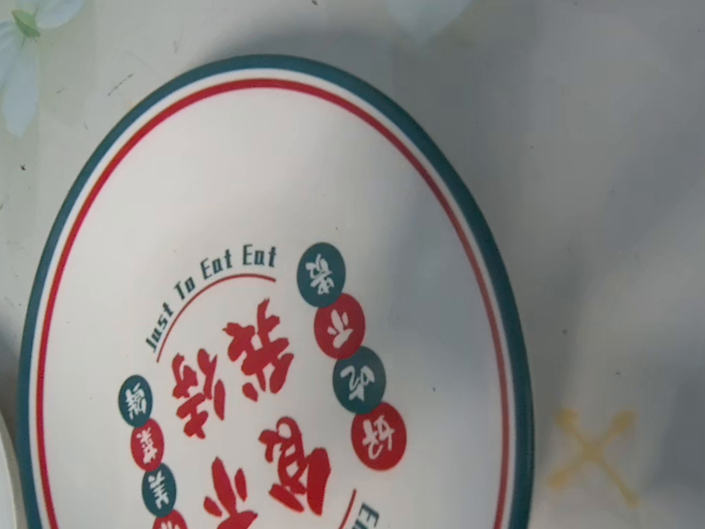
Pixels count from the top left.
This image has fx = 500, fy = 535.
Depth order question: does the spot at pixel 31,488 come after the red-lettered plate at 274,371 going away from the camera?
Yes
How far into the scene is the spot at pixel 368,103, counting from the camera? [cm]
Its depth is about 13.7 centimetres.
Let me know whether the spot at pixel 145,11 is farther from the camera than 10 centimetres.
Yes
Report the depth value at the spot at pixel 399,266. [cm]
It's about 15.1 centimetres away.
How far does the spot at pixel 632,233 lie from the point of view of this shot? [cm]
I'd say 11.8 centimetres.
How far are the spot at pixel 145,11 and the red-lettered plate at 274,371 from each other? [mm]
I'd say 160 millimetres.
